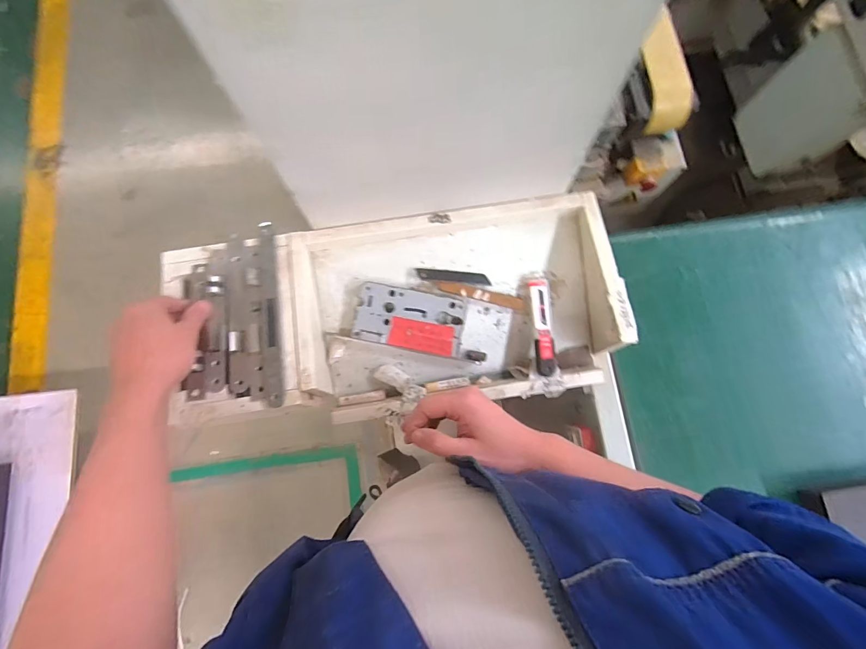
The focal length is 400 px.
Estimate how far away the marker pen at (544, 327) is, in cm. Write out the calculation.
Opposite edges: (537, 277), (547, 377)
Actual size across the line of sight ≈ 13.3 cm
Size in pixels = sqrt((547 - 537)^2 + (377 - 277)^2) = 100 px
Distance from the camera = focal length * actual size / size in pixels = 400 * 13.3 / 100 = 53.2 cm
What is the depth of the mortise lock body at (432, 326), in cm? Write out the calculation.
Opposite edges: (355, 307), (507, 343)
Actual size across the line of sight ≈ 20.8 cm
Size in pixels = sqrt((507 - 355)^2 + (343 - 307)^2) = 156 px
Distance from the camera = focal length * actual size / size in pixels = 400 * 20.8 / 156 = 53.3 cm
